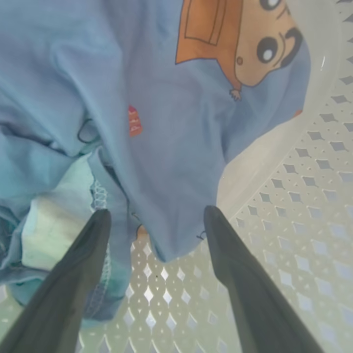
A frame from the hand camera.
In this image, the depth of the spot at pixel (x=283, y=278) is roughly 132 millimetres.
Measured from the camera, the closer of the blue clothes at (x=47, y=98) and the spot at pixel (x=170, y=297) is the blue clothes at (x=47, y=98).
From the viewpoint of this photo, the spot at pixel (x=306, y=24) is 121 millimetres away.
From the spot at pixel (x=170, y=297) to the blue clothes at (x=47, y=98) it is 115 millimetres.
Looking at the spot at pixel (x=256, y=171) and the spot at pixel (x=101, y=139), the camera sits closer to the spot at pixel (x=101, y=139).
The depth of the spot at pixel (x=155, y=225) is 108 millimetres.
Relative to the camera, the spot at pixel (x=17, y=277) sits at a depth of 94 millimetres.
